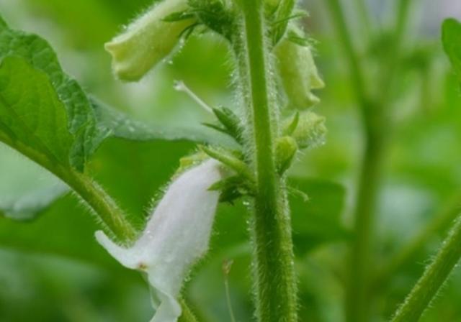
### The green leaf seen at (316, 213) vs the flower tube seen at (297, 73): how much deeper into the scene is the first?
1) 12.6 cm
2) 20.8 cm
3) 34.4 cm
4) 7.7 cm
1

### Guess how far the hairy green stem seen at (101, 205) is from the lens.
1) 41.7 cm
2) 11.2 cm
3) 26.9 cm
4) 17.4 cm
1

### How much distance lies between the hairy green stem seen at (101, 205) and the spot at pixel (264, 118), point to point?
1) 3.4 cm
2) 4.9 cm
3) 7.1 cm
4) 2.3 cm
2

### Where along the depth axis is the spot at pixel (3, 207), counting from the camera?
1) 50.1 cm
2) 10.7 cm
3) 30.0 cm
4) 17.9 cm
1

